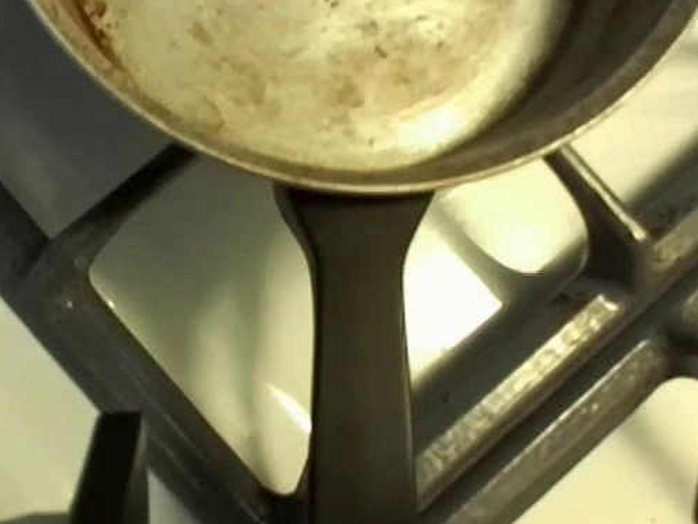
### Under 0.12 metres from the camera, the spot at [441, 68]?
Nope

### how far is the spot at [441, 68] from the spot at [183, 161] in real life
Approximately 0.07 metres

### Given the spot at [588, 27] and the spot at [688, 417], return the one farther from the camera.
The spot at [688, 417]

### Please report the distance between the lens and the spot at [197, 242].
Approximately 0.30 metres

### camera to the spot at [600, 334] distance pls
Approximately 0.29 metres

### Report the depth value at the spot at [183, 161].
Approximately 0.26 metres

